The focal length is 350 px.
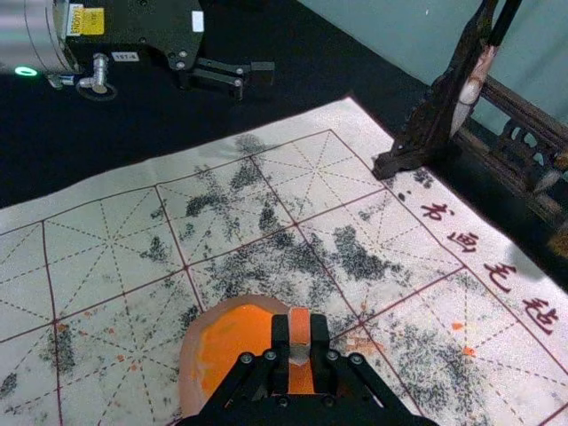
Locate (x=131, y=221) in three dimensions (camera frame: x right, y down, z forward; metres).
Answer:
(-0.131, 0.007, 0.303)

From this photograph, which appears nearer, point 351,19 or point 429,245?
point 429,245

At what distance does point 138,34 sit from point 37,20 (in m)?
0.062

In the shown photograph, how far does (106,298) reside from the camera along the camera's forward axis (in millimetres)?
261

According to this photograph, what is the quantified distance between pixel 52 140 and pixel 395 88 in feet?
1.320

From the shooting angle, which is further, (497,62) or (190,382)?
(497,62)

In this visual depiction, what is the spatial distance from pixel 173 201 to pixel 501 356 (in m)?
0.282

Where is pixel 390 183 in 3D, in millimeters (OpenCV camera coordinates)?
(104, -29, 335)

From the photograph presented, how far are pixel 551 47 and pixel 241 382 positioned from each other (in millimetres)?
382

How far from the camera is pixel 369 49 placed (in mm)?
506

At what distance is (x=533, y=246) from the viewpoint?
0.285 metres

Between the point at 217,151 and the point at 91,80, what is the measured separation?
0.140 meters

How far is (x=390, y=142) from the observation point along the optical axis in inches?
14.64

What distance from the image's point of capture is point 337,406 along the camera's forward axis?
0.106 metres

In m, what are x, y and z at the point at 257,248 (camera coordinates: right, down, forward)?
(-0.020, 0.029, 0.288)

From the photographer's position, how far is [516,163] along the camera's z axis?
0.834ft

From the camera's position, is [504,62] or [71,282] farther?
[504,62]

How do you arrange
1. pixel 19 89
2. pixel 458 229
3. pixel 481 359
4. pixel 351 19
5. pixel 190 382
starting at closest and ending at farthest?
pixel 190 382, pixel 481 359, pixel 458 229, pixel 19 89, pixel 351 19

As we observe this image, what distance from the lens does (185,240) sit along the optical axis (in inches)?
11.49

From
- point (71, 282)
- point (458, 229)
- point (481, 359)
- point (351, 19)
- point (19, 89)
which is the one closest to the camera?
point (481, 359)

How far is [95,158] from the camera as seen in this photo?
1.157 ft

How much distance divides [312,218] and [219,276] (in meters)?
0.095

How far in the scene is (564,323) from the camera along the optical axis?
0.802 feet
